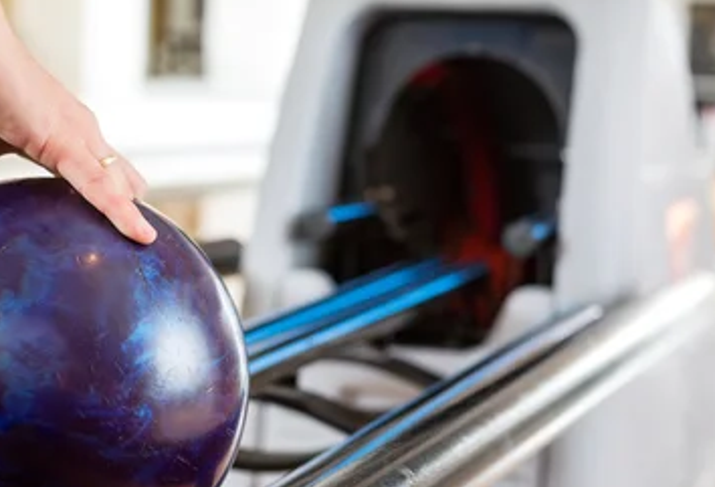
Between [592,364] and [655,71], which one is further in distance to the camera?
[655,71]

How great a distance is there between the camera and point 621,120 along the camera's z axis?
210 cm

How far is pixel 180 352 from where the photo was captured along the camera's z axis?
1006 mm

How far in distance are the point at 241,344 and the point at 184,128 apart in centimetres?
1269

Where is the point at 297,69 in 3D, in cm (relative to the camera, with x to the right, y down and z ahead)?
(-9, -25, 227)

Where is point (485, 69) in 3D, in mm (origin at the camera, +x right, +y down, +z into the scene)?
(210, -285, 2608)

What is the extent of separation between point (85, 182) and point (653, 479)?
1.36 metres

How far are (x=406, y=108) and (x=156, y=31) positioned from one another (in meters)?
13.5

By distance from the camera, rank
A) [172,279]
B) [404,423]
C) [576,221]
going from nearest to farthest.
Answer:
[172,279] < [404,423] < [576,221]

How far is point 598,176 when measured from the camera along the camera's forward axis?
6.81 feet

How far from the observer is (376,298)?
2.08 metres

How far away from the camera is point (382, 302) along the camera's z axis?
80.7 inches

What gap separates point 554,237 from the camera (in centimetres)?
226

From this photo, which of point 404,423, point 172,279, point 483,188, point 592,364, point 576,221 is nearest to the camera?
point 172,279

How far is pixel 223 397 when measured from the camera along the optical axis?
1.04 m

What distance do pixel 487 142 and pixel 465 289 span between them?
31 centimetres

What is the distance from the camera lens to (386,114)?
234 cm

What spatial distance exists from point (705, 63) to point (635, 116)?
61.5 ft

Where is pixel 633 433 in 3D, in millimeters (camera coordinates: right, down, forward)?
(356, 245, 2065)

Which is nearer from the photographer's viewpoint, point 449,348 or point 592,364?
point 592,364

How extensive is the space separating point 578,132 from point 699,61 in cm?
1883

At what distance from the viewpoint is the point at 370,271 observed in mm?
2422

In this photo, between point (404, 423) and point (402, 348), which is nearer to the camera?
point (404, 423)
